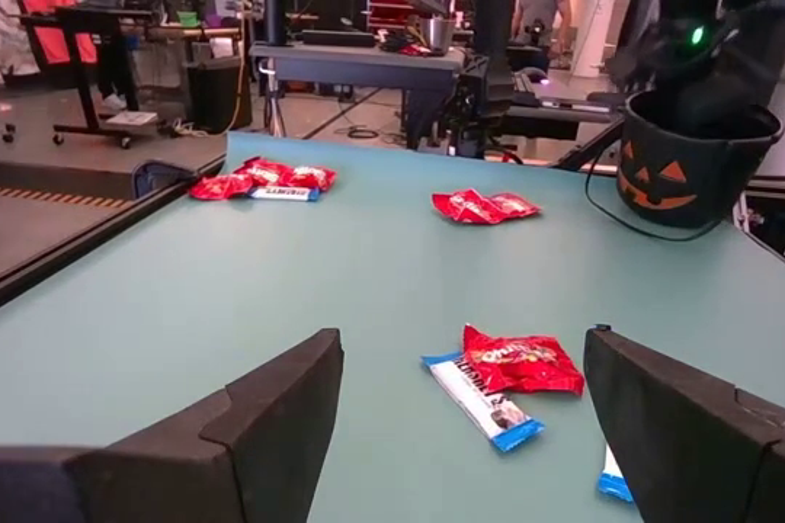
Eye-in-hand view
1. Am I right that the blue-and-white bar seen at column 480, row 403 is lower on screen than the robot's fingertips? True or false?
True.
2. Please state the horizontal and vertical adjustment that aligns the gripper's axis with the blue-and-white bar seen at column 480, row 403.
Go 0.026 m to the right and 0.129 m down.
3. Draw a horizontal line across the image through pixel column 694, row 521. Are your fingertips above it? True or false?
True.
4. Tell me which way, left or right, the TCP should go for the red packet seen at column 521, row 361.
Hmm, right.
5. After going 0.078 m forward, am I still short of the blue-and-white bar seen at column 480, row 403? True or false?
true
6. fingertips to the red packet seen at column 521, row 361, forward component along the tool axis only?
0.192 m ahead.
